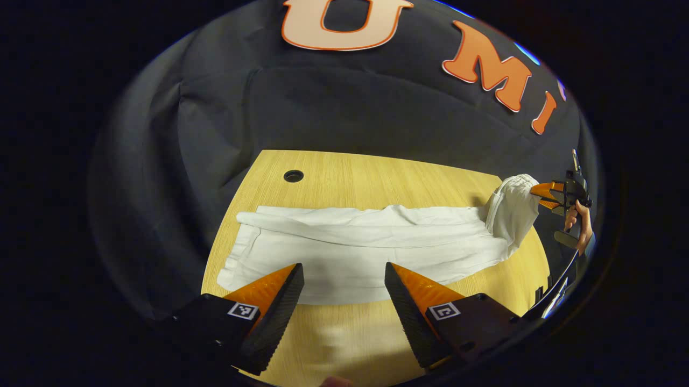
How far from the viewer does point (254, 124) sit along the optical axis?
474 millimetres

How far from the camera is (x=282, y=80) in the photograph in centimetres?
35.8

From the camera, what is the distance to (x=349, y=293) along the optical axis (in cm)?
25.7

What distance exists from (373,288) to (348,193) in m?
0.284

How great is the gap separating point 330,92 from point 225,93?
306 millimetres

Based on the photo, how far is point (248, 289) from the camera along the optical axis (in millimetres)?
88

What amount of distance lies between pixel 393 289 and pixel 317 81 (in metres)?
0.530

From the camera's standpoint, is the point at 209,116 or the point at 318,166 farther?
the point at 318,166

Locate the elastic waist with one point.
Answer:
(522,180)

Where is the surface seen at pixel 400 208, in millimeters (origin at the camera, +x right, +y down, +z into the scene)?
(141, 33, 415)

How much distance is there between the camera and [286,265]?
28.3 centimetres

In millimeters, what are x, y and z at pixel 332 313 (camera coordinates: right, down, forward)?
(-19, 222, 226)

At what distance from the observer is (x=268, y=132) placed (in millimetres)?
519

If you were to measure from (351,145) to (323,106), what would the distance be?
197mm

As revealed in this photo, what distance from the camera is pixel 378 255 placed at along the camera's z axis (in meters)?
0.321

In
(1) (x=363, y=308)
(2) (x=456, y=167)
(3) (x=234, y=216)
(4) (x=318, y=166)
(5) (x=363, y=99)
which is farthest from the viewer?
(2) (x=456, y=167)

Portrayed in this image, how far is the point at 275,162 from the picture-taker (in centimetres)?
54.7

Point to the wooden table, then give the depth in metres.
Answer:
(377, 171), 0.565 metres
